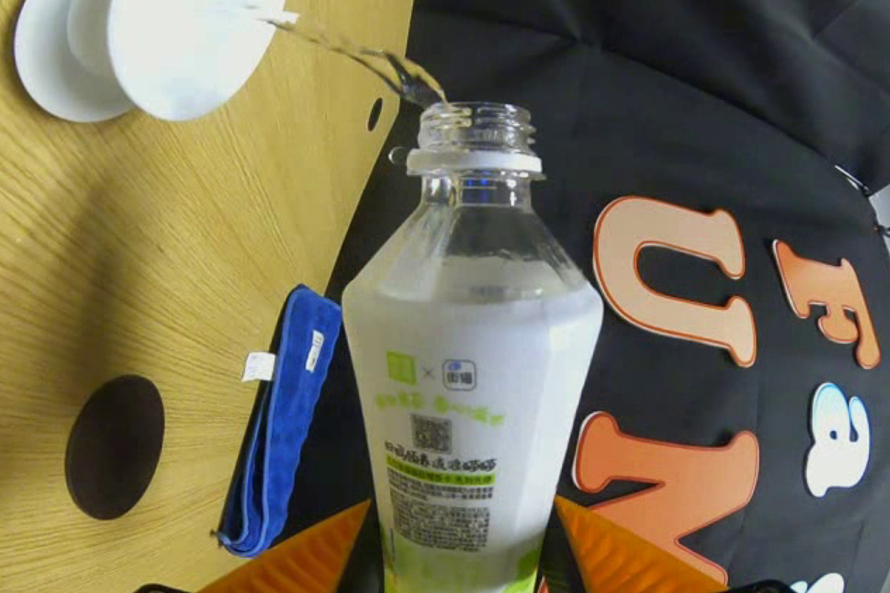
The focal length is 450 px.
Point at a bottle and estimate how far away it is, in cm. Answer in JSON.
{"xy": [469, 303], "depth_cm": 7.8}
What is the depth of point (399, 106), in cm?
65.3
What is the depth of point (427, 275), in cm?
8.3
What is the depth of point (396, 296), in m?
0.08
